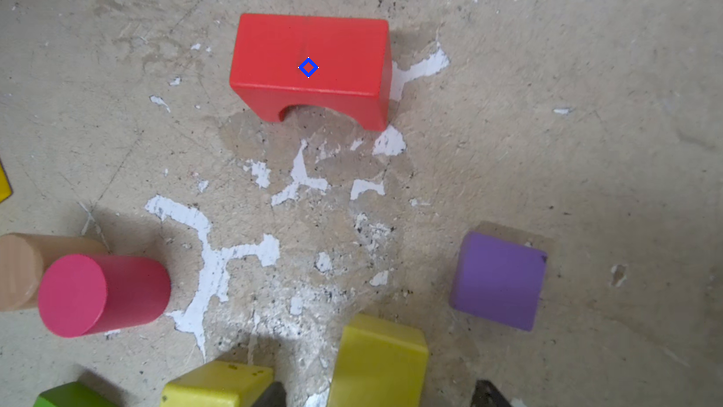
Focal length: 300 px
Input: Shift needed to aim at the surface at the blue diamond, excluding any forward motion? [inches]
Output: Left by 1.0 inches, up by 3.5 inches.
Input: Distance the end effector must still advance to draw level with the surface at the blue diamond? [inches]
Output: Approximately 2.6 inches.
